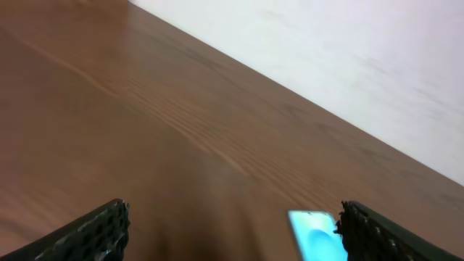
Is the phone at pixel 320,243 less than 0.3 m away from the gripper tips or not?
Yes
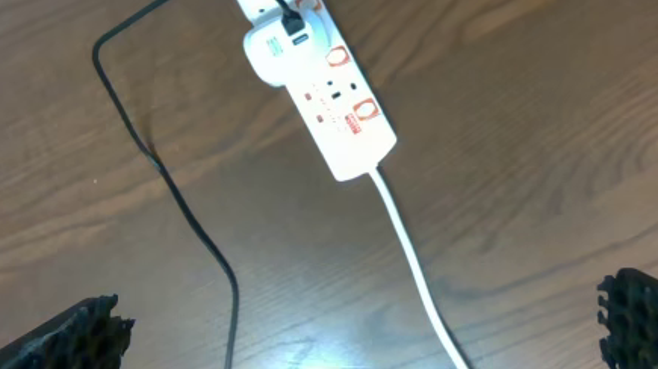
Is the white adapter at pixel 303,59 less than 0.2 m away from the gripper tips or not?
No
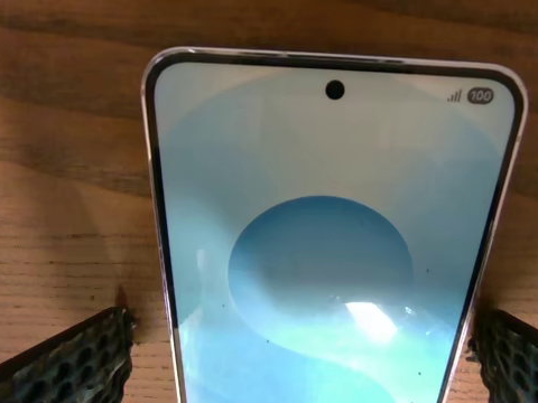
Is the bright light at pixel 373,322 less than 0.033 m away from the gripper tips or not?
Yes
